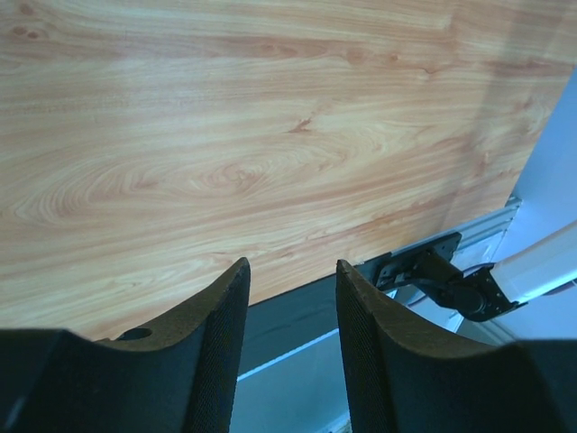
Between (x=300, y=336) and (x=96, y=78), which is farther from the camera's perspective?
(x=300, y=336)

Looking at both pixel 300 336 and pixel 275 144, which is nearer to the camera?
pixel 275 144

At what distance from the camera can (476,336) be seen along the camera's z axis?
0.87m

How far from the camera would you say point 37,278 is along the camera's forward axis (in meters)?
0.25

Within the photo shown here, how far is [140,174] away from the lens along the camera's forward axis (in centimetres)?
24.9

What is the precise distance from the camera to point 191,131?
254mm

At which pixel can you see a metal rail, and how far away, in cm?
(491, 225), 69.1 cm

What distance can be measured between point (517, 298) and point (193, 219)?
0.41 m

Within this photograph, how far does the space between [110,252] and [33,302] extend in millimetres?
63

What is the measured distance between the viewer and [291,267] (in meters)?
0.40

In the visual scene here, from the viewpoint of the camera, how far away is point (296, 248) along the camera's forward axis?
39.0 centimetres

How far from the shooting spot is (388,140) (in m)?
0.38

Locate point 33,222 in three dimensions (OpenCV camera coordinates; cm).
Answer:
(-17.0, 0.2, 22.7)

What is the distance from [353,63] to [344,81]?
1.6cm

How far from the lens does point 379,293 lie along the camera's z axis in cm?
10.6

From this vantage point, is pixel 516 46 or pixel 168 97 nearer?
pixel 168 97

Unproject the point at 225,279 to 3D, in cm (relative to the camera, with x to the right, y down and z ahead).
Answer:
(-2.3, 2.0, 11.7)

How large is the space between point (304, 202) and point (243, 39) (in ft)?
0.54
